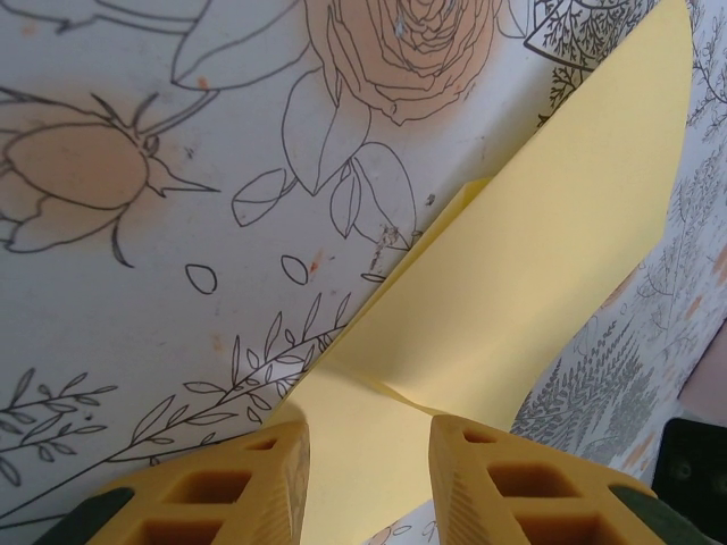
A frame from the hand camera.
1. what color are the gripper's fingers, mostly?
orange-yellow, with dark green bits
2. Which one is less deep in the scene, the spot at pixel column 517, row 91 or the spot at pixel column 239, row 172?
The spot at pixel column 239, row 172.
3. Tell me the distance from the viewpoint to the spot at pixel column 420, row 133. (Unit: cm)
7.9cm.
4. Compare the depth of the curled sheet at pixel column 545, row 261 and the spot at pixel column 495, row 474. Which is farther?
The curled sheet at pixel column 545, row 261.
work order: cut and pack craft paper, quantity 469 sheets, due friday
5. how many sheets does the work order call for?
469 sheets
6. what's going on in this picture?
a folded piece of yellow paper lies on a surface printed with flowers and leaves, with the two gripper fingers at the bottom of the view.
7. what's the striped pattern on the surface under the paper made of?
the surface isn't striped, it has a pattern of line-drawn flowers and leaves.
